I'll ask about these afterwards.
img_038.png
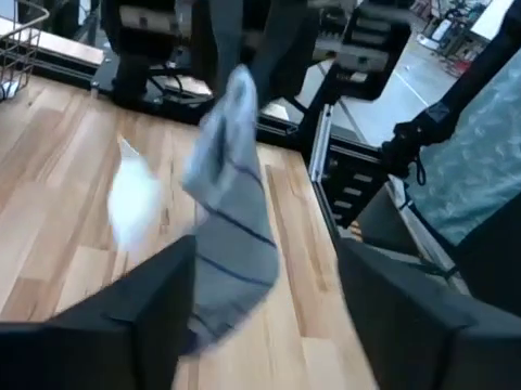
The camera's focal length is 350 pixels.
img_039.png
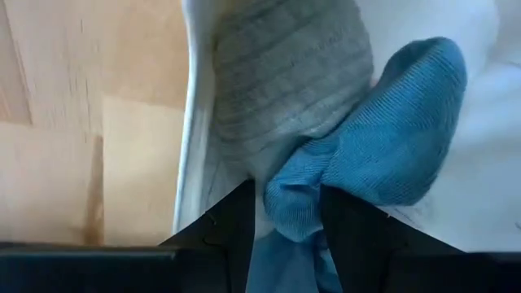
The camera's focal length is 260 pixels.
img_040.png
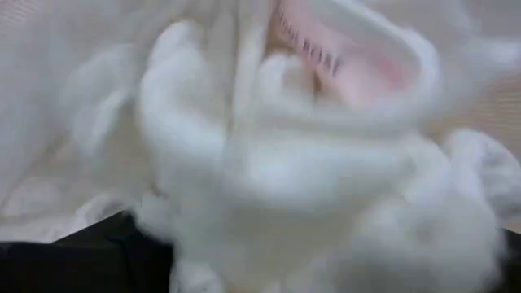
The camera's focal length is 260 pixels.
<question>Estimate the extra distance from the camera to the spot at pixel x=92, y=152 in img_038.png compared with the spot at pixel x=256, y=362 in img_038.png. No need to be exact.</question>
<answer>0.14 m.</answer>
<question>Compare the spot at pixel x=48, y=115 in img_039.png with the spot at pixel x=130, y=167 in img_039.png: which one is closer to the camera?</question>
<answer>The spot at pixel x=48, y=115 in img_039.png.</answer>
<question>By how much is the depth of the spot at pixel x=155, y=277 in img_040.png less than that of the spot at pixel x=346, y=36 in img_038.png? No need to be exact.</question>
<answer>0.16 m.</answer>
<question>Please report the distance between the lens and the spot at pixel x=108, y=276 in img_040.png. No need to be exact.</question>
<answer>0.05 m.</answer>
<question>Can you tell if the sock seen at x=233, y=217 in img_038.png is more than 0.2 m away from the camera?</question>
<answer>No.</answer>
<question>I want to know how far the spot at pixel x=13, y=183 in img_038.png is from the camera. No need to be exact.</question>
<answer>0.41 m.</answer>
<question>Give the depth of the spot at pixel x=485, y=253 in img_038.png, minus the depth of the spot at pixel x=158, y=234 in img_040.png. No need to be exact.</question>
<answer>2.50 m.</answer>
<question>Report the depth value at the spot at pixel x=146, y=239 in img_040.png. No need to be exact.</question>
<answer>0.07 m.</answer>
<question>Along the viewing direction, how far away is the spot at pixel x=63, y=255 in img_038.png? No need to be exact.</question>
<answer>0.37 m.</answer>
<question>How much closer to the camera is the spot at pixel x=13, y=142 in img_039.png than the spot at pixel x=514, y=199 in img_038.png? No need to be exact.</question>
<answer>2.32 m.</answer>
